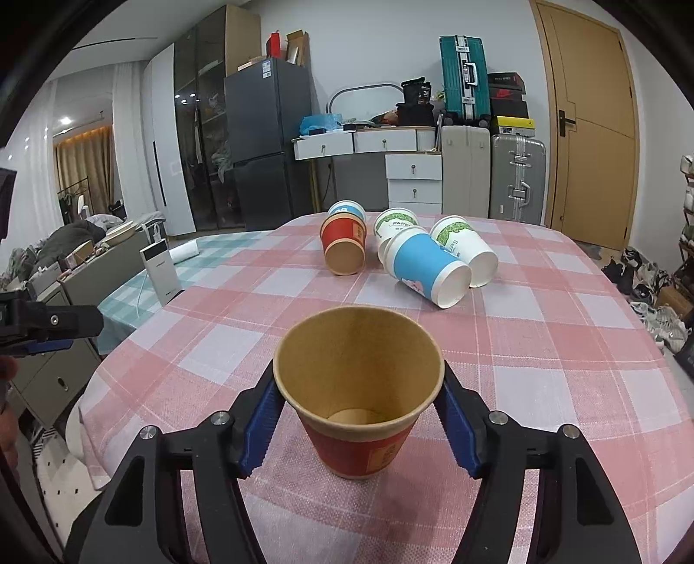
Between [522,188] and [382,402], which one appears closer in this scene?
[382,402]

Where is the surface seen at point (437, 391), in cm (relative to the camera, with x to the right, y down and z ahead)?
(2.8, 3.3, 8.8)

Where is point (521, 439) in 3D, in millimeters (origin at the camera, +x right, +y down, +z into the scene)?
(49, 43, 61)

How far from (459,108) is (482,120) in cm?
17.8

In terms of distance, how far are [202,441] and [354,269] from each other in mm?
340

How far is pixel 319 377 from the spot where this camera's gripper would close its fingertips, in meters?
0.02

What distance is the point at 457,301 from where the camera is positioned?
31.2 centimetres

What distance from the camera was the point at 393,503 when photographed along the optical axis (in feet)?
0.42

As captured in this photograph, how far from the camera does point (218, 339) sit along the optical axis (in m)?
0.27

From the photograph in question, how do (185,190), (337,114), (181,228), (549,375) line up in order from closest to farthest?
(549,375) → (337,114) → (185,190) → (181,228)

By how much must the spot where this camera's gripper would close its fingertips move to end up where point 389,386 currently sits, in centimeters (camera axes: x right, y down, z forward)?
(1.6, 1.3, 1.5)

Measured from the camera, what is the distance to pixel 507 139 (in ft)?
4.37

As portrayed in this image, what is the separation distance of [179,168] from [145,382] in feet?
12.78

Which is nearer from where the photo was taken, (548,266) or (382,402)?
(382,402)

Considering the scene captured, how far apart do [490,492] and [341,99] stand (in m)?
2.83

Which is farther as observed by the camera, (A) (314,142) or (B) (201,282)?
(A) (314,142)

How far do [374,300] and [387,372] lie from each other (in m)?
0.19

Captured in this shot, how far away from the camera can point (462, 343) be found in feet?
0.82

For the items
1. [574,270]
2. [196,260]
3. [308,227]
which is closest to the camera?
[574,270]

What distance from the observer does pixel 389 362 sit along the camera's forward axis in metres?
0.14

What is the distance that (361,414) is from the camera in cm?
16.0

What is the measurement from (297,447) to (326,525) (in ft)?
0.21

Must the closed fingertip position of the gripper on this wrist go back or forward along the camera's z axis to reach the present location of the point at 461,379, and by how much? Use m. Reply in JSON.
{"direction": "forward", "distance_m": 0.082}

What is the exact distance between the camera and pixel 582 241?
2.15 metres

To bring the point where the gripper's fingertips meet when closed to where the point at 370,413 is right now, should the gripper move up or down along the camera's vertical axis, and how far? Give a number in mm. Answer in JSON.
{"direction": "down", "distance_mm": 36}

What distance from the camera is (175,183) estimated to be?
9.508 feet

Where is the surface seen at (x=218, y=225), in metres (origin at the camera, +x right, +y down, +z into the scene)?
(-1.885, -0.989, 3.148)
